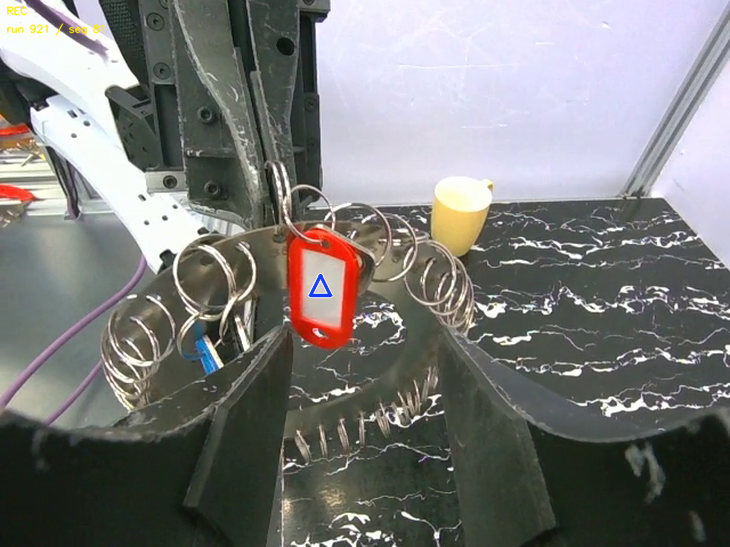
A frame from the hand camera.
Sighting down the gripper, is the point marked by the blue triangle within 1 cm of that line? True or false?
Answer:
False.
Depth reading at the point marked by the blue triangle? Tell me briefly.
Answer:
The point marked by the blue triangle appears at a camera distance of 13.4 cm.
